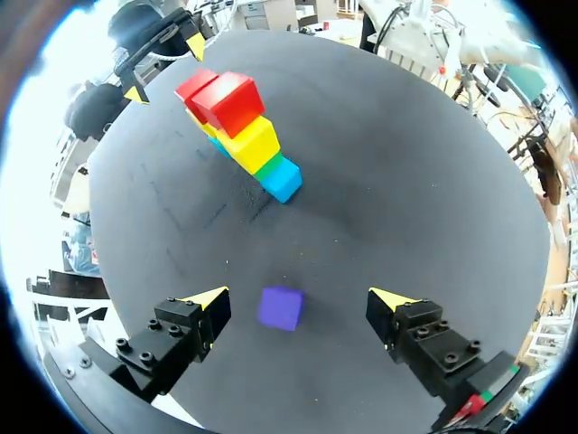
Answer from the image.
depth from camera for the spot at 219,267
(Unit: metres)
Measured from the camera, the spot at 219,267 is 0.182 m away.
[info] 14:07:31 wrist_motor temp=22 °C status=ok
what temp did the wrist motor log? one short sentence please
the wrist motor logged 22 °c.
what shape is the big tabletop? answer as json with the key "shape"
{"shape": "round"}
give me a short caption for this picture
robot gripper above colorful blocks
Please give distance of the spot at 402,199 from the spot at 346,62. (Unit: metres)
The direct distance between the spot at 402,199 and the spot at 346,62 works out to 0.274 m.
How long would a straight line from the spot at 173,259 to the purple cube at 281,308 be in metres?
The distance separating the spot at 173,259 and the purple cube at 281,308 is roughly 0.147 m.
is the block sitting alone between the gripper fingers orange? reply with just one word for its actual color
purple
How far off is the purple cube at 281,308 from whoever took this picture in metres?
The estimated depth of the purple cube at 281,308 from the camera is 0.139 m.
